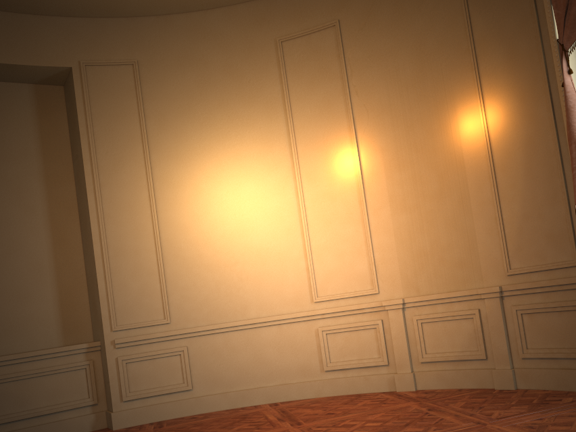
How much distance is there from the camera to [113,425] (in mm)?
5941

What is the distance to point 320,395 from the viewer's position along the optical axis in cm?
599

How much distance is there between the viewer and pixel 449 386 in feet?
17.6

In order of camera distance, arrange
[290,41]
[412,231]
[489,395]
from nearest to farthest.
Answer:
[489,395] → [412,231] → [290,41]

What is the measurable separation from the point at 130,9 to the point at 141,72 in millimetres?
641

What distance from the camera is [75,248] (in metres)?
6.67

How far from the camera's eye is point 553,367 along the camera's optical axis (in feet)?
15.2

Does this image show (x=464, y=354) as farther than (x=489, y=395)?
Yes

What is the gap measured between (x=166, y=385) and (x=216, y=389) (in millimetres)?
508

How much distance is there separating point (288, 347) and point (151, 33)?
144 inches

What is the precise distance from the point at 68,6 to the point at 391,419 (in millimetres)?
5094

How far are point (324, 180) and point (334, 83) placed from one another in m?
1.00

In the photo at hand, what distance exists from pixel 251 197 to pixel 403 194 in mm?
1634

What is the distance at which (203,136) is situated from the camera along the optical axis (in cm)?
657

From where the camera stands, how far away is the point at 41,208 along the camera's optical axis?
659cm

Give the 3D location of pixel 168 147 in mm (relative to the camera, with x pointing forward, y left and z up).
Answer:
(6551, 1266, 725)

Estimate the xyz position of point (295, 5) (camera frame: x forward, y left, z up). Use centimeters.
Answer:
(650, -9, 221)

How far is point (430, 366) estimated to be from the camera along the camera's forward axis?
5525mm

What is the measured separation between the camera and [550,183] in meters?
4.62

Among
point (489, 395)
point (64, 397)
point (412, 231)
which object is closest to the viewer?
point (489, 395)

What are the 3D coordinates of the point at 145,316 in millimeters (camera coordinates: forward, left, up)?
(6238, 1467, -1040)

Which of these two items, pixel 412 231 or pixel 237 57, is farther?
pixel 237 57
